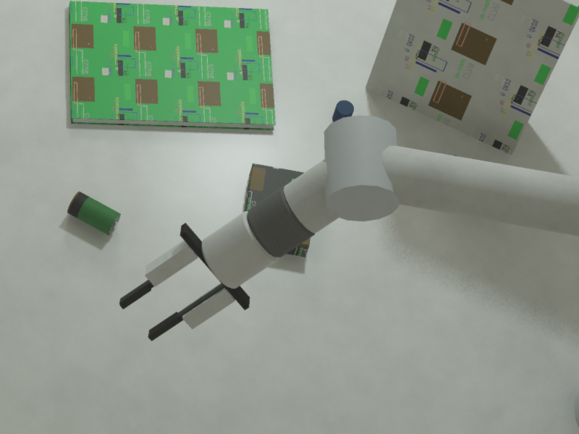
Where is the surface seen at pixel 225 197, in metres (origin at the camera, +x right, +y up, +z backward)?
(-0.068, 0.020, -2.396)

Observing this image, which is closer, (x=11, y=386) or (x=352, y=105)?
(x=11, y=386)

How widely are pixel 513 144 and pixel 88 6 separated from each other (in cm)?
49.0

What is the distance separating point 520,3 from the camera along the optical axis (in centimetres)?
226.5

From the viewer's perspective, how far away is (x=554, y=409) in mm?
2337

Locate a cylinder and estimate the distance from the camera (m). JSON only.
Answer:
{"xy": [343, 110], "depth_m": 2.444}

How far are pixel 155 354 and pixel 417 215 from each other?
33.5cm

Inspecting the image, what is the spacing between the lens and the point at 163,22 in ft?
8.128

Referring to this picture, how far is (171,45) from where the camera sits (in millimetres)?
2464

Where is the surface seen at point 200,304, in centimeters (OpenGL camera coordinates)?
(-8.4, -8.3, -212.7)

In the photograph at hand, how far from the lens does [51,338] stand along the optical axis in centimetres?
228.3

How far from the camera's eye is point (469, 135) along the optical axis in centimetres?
248.3

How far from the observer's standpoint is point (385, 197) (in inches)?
80.47

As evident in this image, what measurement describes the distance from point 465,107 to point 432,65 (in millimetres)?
68

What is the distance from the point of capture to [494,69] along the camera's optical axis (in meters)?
2.369

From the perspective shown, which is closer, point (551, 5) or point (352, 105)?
point (551, 5)

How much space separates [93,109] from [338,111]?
0.870 ft

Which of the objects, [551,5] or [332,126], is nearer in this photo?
[332,126]
